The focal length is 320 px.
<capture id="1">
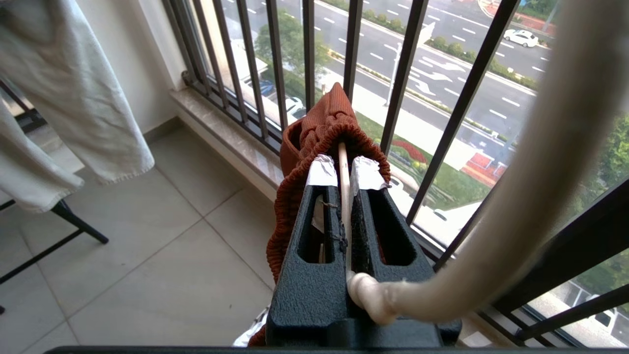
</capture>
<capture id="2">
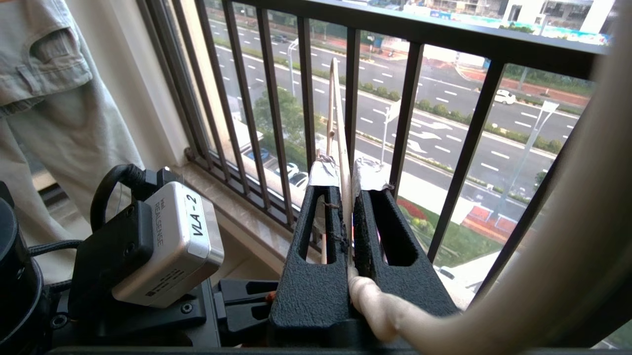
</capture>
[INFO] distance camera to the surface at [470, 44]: 1.2 ft
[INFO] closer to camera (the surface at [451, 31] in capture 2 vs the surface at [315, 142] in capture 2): the surface at [451, 31] in capture 2
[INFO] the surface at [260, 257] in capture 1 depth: 3.9 ft
